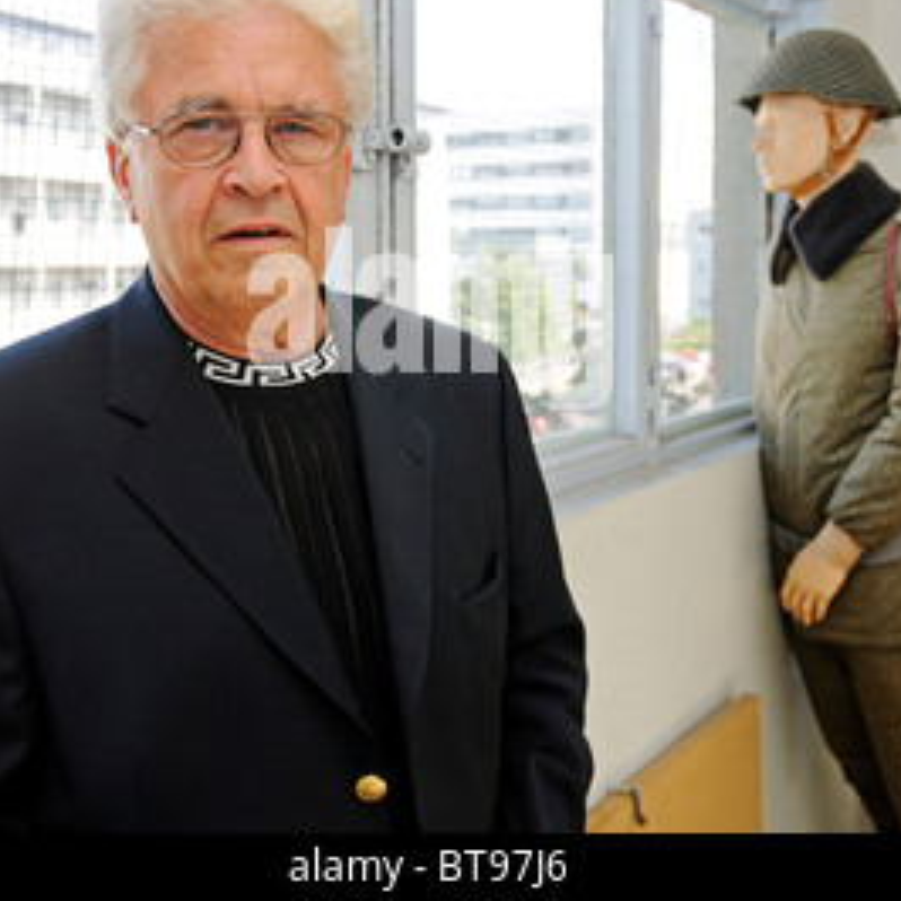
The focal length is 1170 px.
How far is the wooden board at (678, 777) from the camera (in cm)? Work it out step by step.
Edge pixels: (587, 814), (763, 814)
Physical span ≈ 30.7 cm
Span in the image = 763 - 587 = 176 px
Distance from the camera = focal length · physical span / span in the image = 1170 · 30.7 / 176 = 204.1 cm
